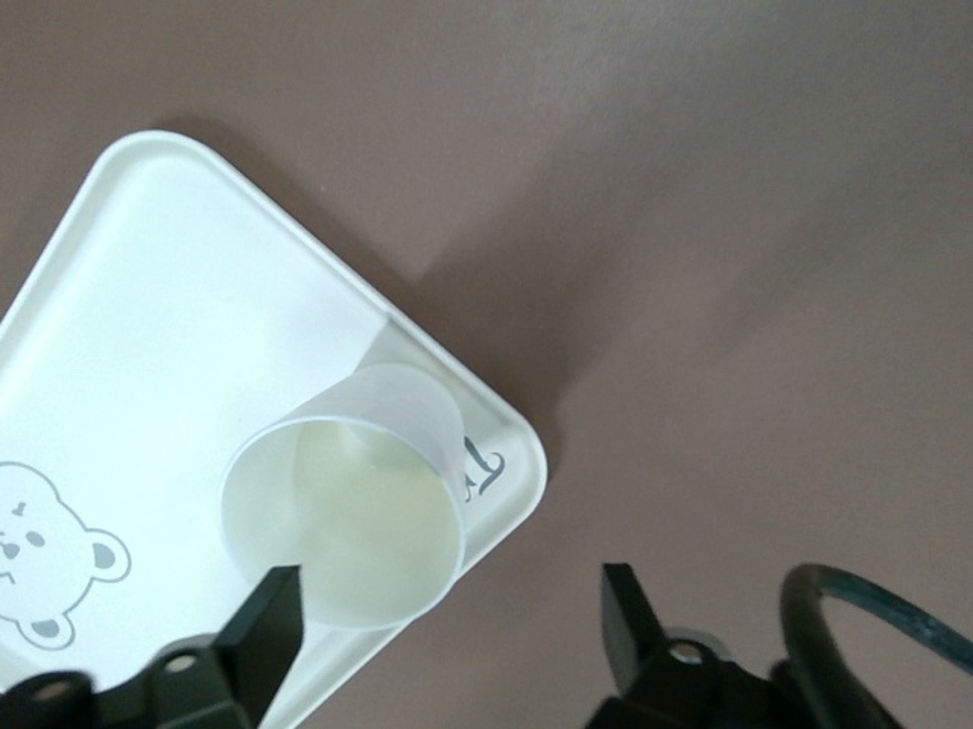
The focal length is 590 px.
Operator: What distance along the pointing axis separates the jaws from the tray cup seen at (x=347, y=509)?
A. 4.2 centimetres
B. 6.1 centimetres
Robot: B
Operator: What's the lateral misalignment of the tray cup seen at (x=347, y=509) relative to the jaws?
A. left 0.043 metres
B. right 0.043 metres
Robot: A
